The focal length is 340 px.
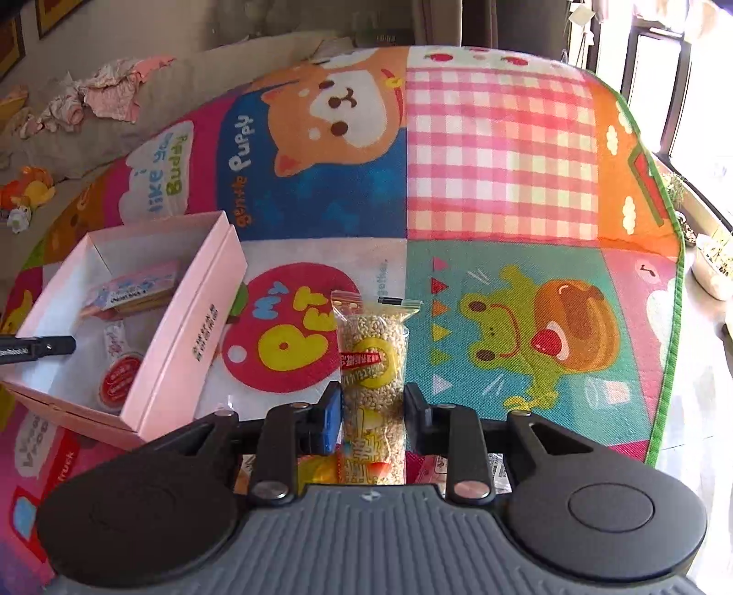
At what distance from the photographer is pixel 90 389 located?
0.222 meters

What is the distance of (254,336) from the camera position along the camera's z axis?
262 millimetres

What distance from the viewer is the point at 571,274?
0.271 metres

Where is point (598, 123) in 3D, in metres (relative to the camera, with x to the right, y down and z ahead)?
(0.233, -0.190, 0.255)

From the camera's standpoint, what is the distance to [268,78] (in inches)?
13.64

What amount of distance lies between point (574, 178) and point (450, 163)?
127 mm

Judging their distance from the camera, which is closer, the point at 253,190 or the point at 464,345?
the point at 464,345

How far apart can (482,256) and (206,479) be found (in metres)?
0.283

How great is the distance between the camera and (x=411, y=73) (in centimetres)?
28.6

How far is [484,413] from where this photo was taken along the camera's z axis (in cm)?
21.0

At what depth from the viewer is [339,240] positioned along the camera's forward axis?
31.9 centimetres

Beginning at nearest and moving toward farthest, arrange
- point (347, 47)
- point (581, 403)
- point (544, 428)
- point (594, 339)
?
point (544, 428), point (581, 403), point (594, 339), point (347, 47)

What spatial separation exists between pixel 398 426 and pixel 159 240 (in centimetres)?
28.7

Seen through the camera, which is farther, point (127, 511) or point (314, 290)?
point (314, 290)

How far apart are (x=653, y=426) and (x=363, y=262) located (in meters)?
0.284

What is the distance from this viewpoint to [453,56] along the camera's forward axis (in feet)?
0.958

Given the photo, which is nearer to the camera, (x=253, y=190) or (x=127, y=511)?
(x=127, y=511)

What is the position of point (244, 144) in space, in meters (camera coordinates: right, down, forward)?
(-0.131, -0.170, 0.307)

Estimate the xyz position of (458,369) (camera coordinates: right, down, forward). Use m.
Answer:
(0.062, 0.043, 0.235)

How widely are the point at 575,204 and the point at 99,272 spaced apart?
50.8 cm

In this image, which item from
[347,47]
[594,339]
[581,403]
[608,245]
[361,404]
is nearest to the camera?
[361,404]

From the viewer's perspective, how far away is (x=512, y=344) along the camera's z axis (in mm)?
243

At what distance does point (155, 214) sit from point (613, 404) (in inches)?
19.25
